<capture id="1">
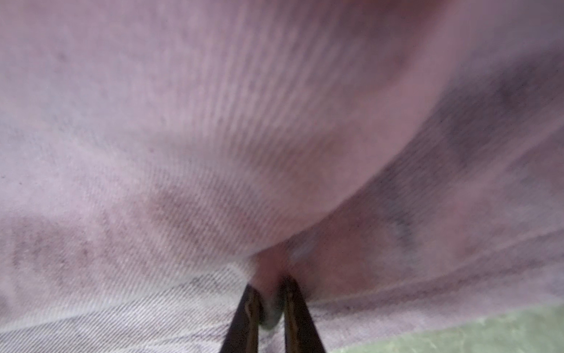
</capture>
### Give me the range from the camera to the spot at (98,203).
approximately 8.8 cm

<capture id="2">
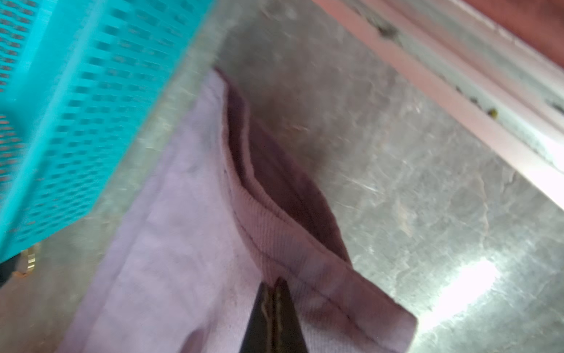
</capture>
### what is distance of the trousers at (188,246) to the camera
approximately 24.0 cm

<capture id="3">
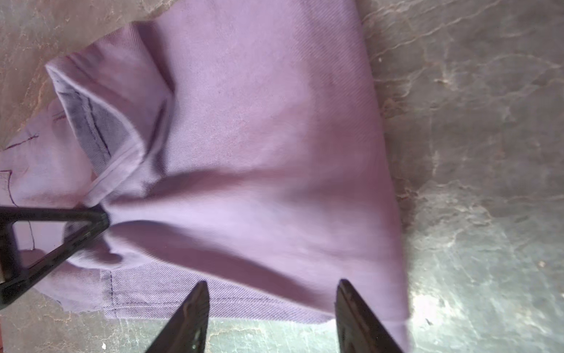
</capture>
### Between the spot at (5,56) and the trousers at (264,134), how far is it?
approximately 53.5 cm

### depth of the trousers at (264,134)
approximately 14.8 cm

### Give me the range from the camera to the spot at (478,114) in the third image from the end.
approximately 7.8 cm

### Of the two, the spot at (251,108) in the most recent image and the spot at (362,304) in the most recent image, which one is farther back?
the spot at (251,108) in the most recent image

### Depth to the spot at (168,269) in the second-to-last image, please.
approximately 25.0 cm

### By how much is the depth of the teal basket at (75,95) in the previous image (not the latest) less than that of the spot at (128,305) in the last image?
10.7 cm

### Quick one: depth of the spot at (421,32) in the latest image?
approximately 13.1 cm

